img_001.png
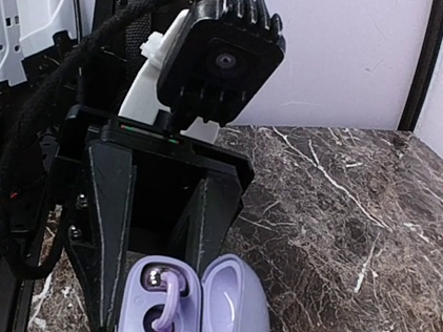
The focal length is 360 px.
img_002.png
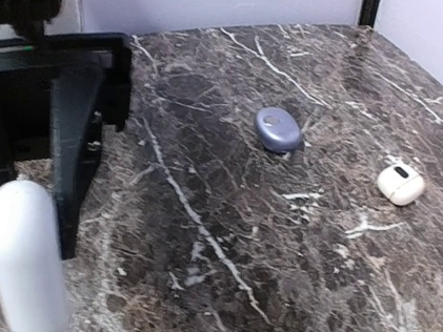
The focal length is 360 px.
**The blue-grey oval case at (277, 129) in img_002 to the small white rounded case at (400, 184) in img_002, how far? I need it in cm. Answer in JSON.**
{"answer_cm": 14.3}

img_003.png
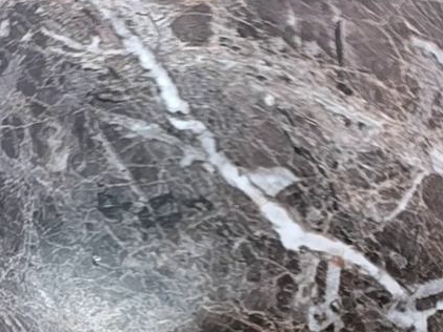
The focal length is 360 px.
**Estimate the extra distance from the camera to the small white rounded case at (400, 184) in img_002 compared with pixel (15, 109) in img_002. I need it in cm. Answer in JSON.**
{"answer_cm": 19.2}

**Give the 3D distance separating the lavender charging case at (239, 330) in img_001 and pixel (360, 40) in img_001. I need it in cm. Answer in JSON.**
{"answer_cm": 69.6}

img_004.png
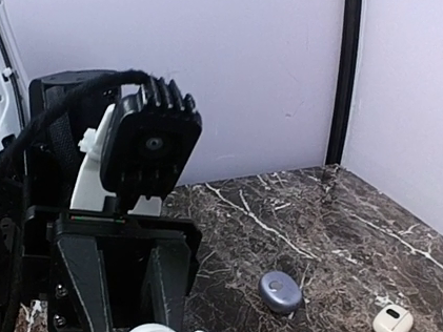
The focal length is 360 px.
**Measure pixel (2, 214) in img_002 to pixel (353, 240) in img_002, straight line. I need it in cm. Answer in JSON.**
{"answer_cm": 29.6}

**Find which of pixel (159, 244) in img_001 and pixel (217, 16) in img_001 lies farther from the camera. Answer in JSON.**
{"answer": "pixel (159, 244) in img_001"}

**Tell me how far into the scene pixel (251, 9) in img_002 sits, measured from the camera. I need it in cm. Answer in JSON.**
{"answer_cm": 70.4}

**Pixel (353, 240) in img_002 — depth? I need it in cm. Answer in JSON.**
{"answer_cm": 31.6}

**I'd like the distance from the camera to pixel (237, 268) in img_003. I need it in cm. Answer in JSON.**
{"answer_cm": 10.3}

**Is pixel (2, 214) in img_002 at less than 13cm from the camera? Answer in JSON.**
{"answer": true}

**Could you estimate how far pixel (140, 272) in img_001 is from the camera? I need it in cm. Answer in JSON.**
{"answer_cm": 11.4}

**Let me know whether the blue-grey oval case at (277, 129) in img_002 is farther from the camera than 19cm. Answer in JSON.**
{"answer": true}

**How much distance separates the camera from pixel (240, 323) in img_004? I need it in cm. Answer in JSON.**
{"answer_cm": 39.2}

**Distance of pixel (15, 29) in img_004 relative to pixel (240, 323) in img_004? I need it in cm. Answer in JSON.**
{"answer_cm": 56.5}

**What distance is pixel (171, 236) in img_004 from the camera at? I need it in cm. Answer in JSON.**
{"answer_cm": 18.9}

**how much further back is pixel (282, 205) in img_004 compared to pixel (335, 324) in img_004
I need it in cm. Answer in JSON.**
{"answer_cm": 26.1}

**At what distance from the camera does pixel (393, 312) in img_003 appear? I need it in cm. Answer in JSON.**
{"answer_cm": 9.1}

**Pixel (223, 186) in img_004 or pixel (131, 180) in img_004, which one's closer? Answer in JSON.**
{"answer": "pixel (131, 180) in img_004"}

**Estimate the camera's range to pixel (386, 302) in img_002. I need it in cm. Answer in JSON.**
{"answer_cm": 27.2}

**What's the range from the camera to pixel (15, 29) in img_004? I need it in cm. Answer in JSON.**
{"answer_cm": 50.8}

